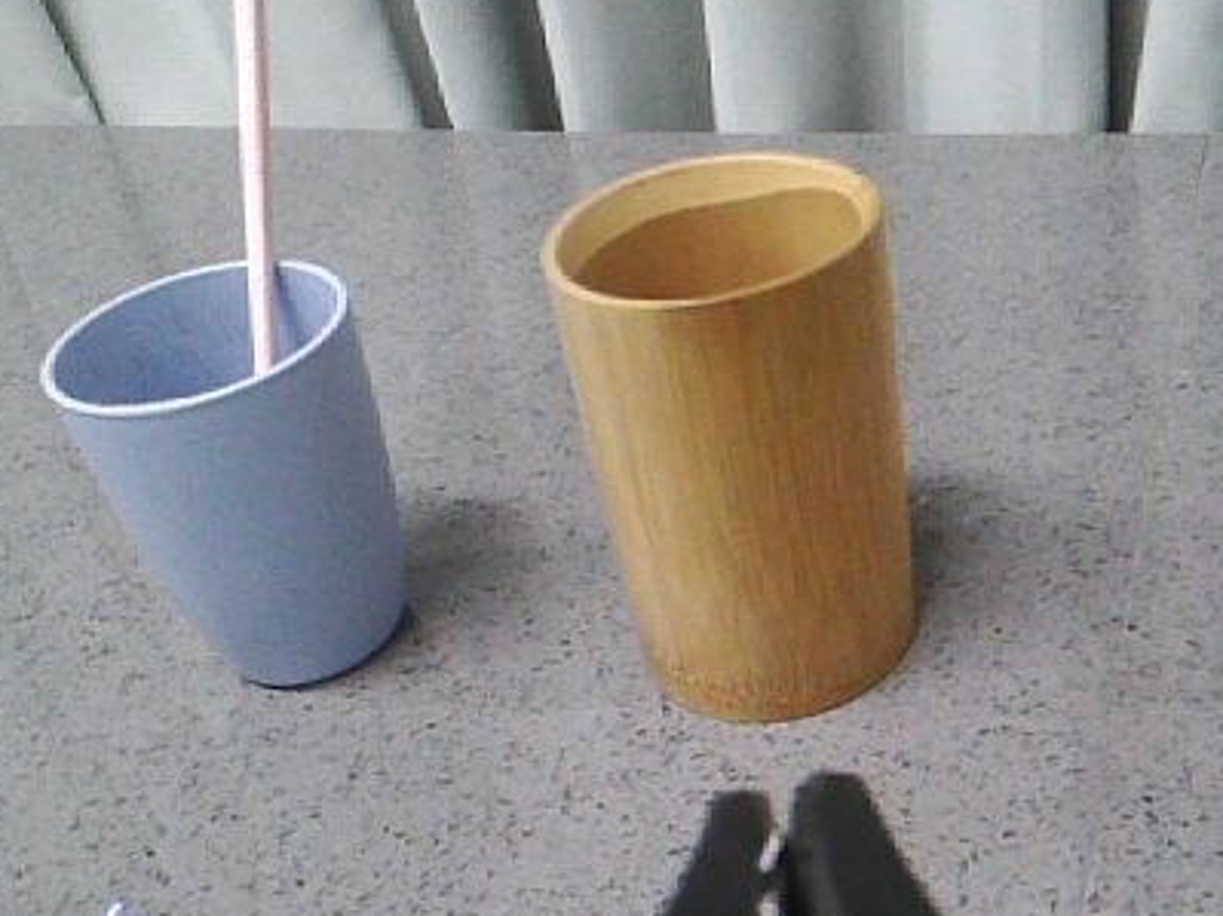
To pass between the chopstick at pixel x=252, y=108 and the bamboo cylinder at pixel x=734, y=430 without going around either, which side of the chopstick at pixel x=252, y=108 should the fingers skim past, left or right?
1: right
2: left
1
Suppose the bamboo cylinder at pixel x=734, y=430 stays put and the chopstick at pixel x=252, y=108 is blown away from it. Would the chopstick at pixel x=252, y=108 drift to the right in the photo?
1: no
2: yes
1
